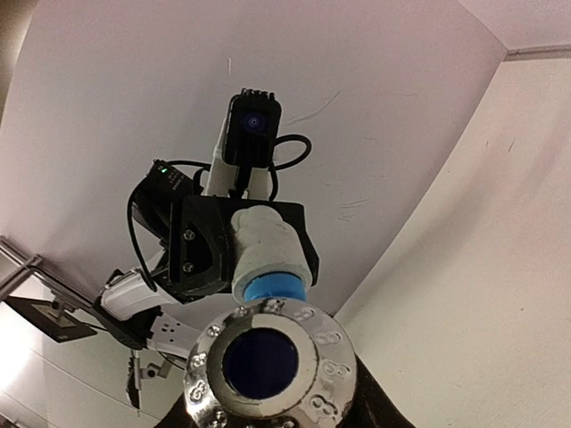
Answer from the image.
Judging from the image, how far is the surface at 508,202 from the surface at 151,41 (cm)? 66.6 centimeters.
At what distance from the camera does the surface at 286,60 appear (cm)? 50.9 centimeters.
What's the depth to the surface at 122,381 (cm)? 133.1 centimeters.
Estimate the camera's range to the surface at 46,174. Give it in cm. 58.2 centimeters.
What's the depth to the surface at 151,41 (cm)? 49.0 centimeters.
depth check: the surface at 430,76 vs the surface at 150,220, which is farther The surface at 430,76.
